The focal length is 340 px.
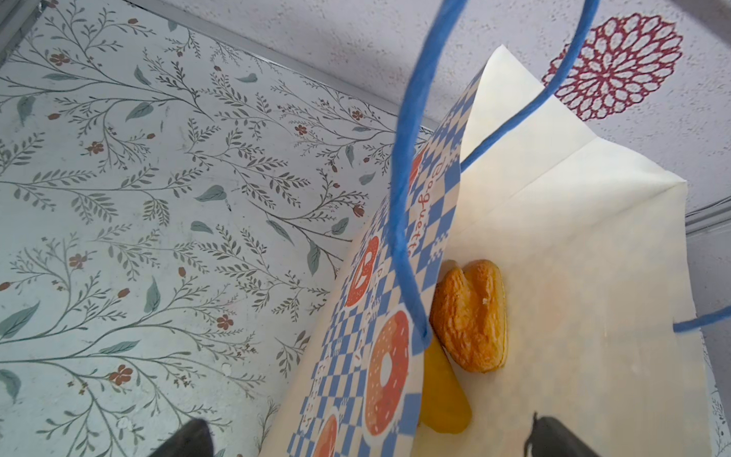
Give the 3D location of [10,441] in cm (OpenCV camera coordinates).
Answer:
(-27.0, 15.3, 26.3)

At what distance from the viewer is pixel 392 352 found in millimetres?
140

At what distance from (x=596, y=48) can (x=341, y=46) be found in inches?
13.91

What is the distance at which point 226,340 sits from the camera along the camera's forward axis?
1.117 feet

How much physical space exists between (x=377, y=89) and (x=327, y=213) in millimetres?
238

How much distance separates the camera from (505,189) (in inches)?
10.19

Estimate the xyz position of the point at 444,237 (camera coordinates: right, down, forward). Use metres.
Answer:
(0.033, 0.004, 0.143)

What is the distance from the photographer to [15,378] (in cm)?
27.7

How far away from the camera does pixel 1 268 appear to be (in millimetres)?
301

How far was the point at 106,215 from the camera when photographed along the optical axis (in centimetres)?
34.5

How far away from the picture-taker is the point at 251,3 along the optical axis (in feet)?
1.55

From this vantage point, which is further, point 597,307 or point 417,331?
point 597,307

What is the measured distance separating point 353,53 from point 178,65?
23.2 centimetres

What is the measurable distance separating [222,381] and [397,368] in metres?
0.26

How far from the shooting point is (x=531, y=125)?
20.7 centimetres

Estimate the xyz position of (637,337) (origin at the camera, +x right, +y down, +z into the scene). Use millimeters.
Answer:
(159, 60, 193)

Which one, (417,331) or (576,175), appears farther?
(576,175)

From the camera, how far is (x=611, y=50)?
46.6 cm

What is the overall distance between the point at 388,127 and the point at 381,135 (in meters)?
0.02

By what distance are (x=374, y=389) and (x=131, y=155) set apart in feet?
1.20

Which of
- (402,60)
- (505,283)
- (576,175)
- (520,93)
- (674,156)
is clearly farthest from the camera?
(674,156)

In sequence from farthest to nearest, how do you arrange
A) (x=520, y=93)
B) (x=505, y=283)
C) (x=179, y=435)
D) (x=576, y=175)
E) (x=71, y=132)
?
1. (x=71, y=132)
2. (x=505, y=283)
3. (x=576, y=175)
4. (x=520, y=93)
5. (x=179, y=435)

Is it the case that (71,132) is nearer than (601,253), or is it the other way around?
(601,253)
